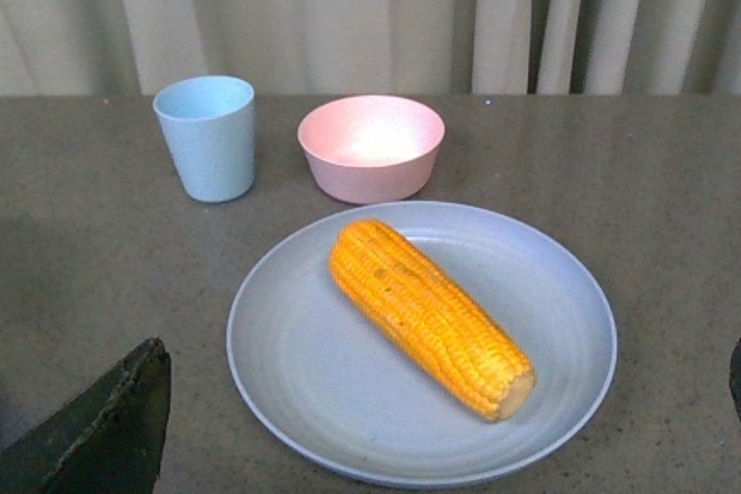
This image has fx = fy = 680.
**Looking at the image, how far left or right of the fingertips is the plate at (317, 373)?
[A] 2.0 inches right
[B] 2.0 inches left**
B

**Is the corn at a distance of less than 8 inches from the tips of the gripper fingers?
[A] Yes
[B] No**
B

**Along the tool's pointing axis, how far past the tip is the plate?
[A] 5.4 inches
[B] 8.3 inches
[C] 19.7 inches
[D] 12.8 inches**
B

